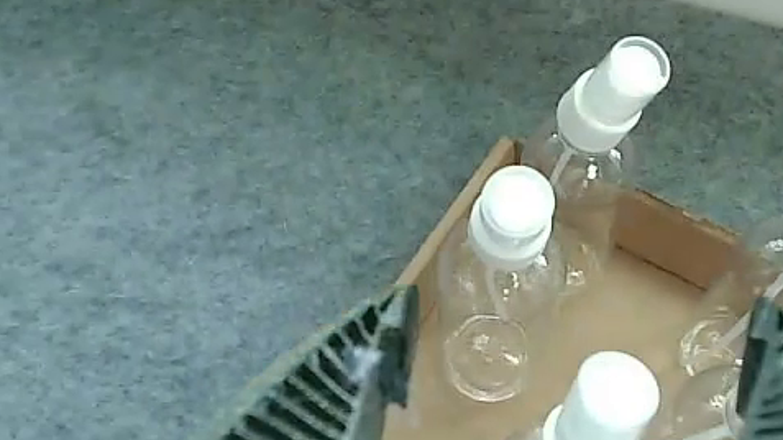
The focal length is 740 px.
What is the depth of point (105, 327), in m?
0.30
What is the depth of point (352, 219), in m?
0.33
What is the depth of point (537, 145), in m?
0.26
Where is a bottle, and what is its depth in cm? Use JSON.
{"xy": [580, 148], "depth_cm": 23.4}
